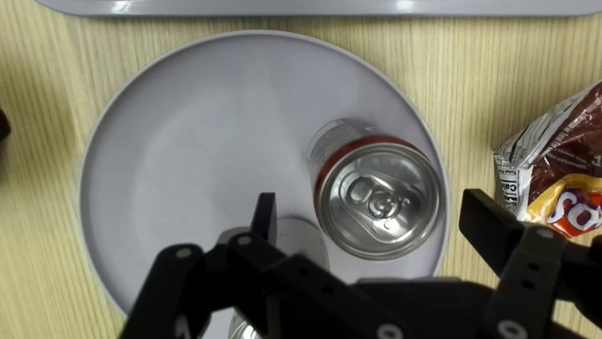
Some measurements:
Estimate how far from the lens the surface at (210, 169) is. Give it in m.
0.250 meters.
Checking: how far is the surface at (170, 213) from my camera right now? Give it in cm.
25.8 centimeters.
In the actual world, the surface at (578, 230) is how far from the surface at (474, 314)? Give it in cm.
21.4 centimeters.
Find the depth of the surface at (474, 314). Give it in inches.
3.2 inches.
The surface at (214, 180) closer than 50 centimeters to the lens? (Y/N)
Y.
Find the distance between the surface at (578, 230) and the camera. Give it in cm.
23.6 centimeters.
